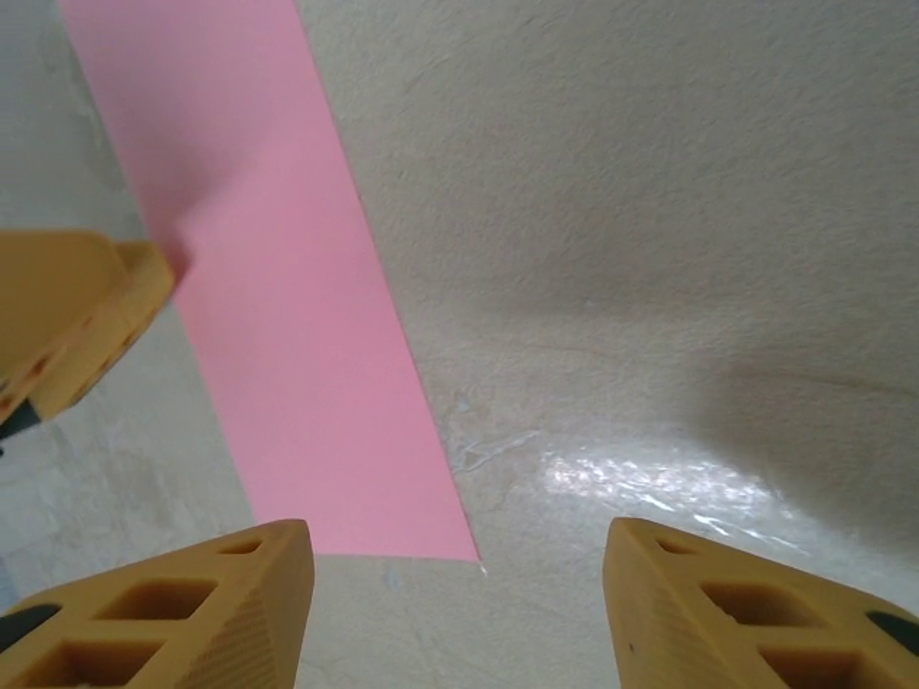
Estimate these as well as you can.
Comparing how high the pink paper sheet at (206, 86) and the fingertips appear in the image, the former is higher.
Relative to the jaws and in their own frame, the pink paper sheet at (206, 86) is 74 mm left, 65 mm up and 108 mm forward.
